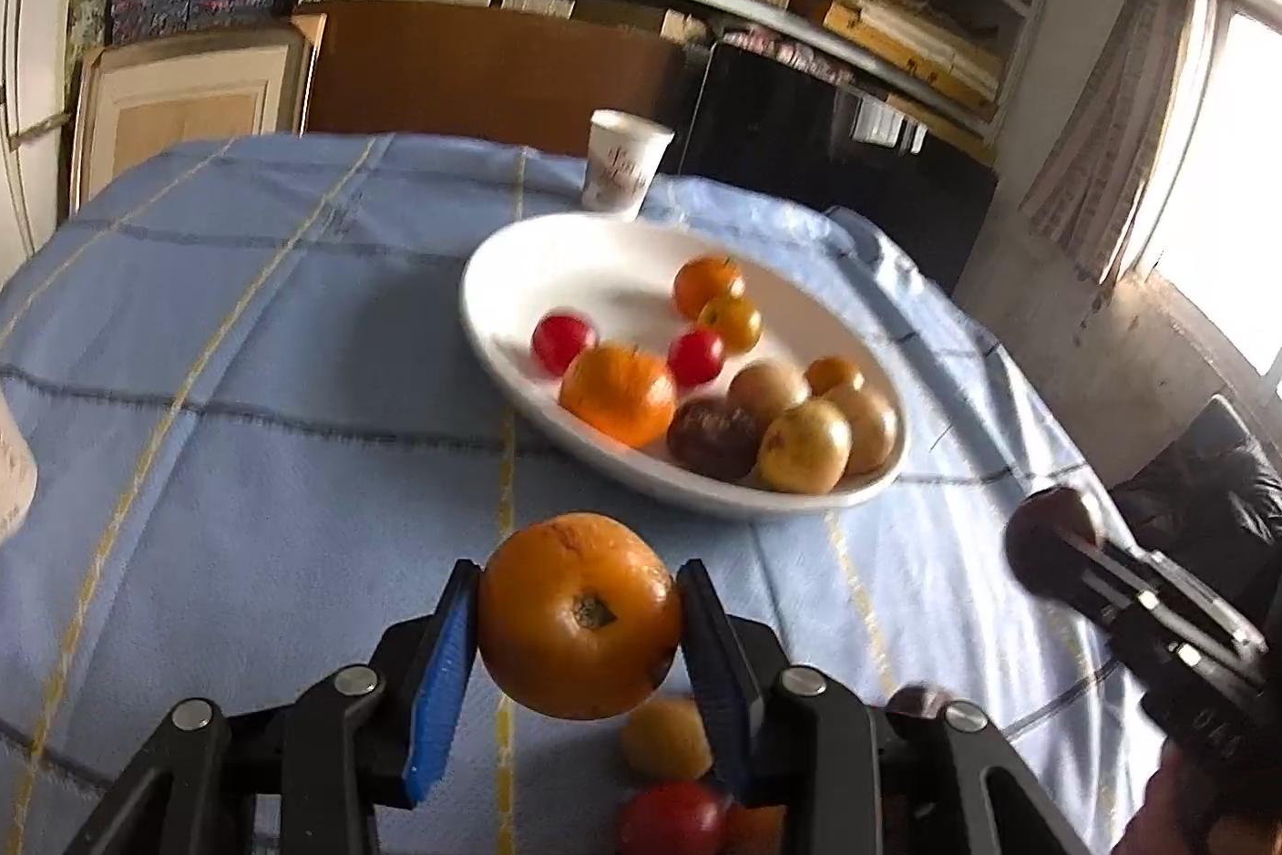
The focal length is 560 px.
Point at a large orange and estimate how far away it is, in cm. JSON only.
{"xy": [578, 600], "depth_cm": 10.4}
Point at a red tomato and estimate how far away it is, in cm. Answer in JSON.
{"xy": [669, 830], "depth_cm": 12.0}
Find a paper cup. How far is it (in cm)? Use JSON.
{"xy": [623, 151], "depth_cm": 42.3}
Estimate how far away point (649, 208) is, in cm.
50.0
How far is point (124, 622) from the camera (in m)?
0.138
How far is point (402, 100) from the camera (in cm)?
103.2
